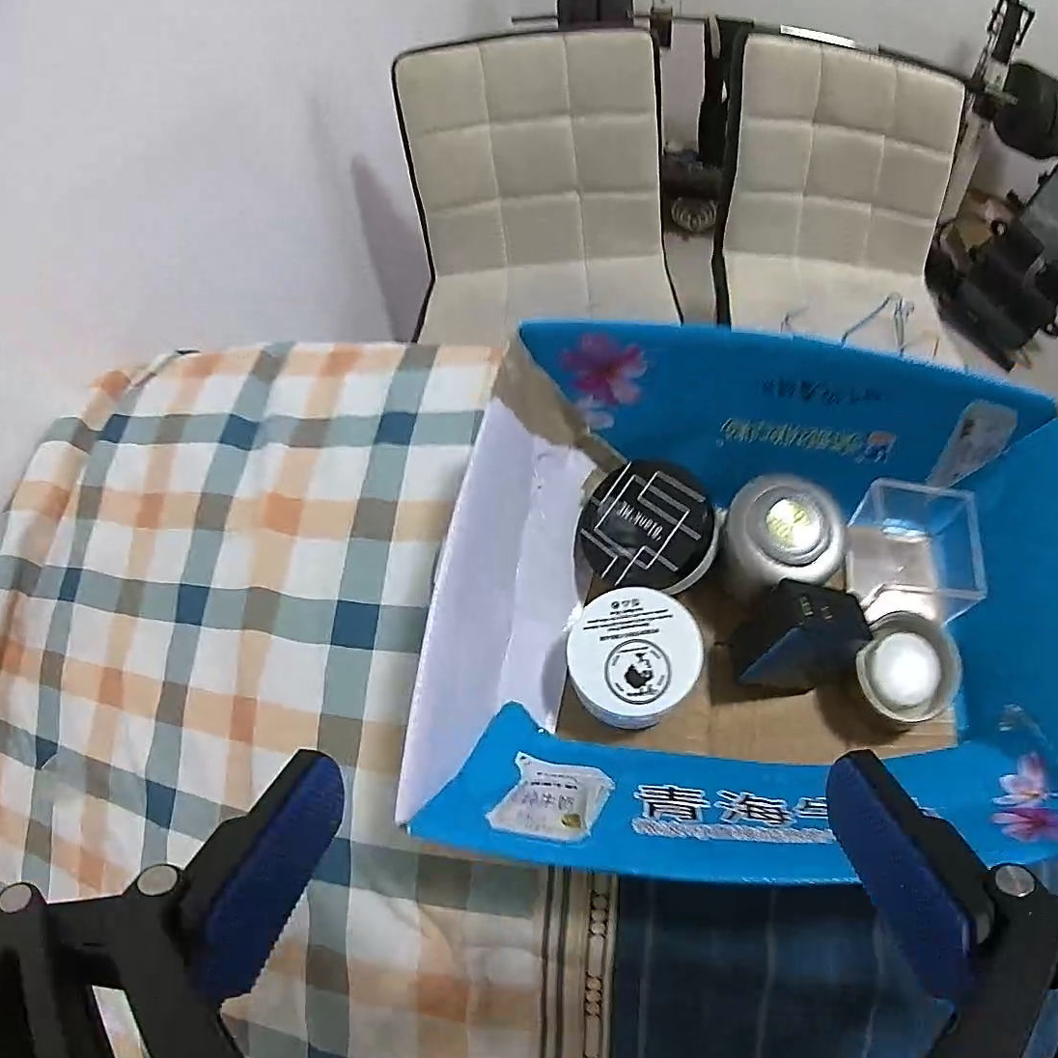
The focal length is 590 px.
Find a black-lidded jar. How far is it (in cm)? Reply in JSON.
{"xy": [643, 525], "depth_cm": 31.3}
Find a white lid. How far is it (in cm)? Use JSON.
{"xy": [906, 668], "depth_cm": 29.0}
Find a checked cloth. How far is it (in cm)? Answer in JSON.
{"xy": [192, 542], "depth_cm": 37.0}
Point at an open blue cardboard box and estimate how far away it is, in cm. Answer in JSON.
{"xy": [1051, 591], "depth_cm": 25.5}
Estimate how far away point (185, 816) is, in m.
0.300
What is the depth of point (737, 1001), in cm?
25.2
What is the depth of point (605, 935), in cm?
27.1
